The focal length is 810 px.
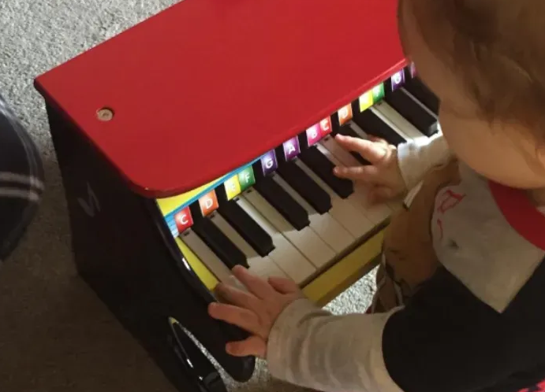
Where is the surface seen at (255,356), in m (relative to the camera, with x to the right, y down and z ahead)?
(-0.02, 0.18, 0.89)

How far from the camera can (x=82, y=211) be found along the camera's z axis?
1.04 m

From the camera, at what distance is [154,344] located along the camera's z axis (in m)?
1.15

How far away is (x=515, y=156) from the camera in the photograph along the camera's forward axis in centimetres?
62

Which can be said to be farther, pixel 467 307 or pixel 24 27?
pixel 24 27

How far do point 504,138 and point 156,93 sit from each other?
15.2 inches

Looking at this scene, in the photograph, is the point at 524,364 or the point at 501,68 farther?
the point at 524,364

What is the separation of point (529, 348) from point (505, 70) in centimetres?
28

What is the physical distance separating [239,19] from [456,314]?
41 cm

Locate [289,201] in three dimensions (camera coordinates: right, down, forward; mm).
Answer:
(20, 7, 931)

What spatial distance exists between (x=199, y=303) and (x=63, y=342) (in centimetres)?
43

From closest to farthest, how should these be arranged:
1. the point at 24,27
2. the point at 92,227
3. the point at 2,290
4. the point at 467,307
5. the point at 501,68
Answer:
the point at 501,68, the point at 467,307, the point at 92,227, the point at 2,290, the point at 24,27

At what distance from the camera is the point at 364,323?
2.68 ft

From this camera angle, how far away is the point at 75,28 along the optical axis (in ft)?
5.09

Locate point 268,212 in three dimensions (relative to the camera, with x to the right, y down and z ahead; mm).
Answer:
(-5, 20, 932)

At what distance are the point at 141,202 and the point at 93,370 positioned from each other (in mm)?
462

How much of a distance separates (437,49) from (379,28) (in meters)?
0.33

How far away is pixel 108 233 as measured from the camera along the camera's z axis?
1002 millimetres

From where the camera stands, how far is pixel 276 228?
92 centimetres

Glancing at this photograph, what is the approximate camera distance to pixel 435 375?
2.50 feet

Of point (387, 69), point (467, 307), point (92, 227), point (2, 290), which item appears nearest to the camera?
point (467, 307)

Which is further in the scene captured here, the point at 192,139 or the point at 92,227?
the point at 92,227

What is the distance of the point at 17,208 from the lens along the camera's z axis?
30.3 inches
